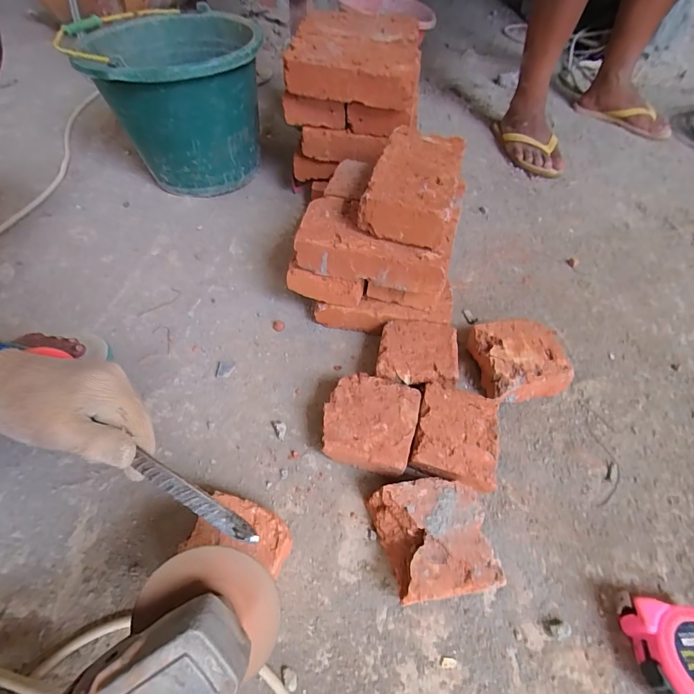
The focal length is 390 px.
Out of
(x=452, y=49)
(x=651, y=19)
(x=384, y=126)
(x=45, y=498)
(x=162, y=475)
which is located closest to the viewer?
(x=162, y=475)

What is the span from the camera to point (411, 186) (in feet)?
1.441

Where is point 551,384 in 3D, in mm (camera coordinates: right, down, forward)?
(255, 47, 487)

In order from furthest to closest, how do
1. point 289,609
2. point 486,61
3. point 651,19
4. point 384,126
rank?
point 486,61
point 651,19
point 384,126
point 289,609

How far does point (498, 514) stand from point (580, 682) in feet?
0.483

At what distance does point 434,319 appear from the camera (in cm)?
53.3

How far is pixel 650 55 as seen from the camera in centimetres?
93.1

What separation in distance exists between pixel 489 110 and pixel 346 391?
2.751 ft

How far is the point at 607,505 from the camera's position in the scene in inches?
17.36

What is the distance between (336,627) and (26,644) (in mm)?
277

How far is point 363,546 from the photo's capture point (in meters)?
0.413

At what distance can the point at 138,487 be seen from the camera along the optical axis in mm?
429

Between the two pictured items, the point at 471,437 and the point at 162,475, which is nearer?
the point at 162,475

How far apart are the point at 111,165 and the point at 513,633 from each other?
1005 mm

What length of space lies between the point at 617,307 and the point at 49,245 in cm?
92.9

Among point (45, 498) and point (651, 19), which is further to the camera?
point (651, 19)

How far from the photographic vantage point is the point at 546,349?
492 mm

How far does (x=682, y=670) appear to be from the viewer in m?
0.323

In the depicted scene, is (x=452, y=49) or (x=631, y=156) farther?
(x=452, y=49)

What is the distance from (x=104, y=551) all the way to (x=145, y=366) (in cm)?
22.4

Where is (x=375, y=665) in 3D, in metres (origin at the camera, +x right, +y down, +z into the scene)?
(0.026, 0.291, 0.356)

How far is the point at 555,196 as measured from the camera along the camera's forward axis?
0.766 m

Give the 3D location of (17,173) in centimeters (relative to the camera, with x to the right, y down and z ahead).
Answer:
(-64.4, -33.9, 76.3)
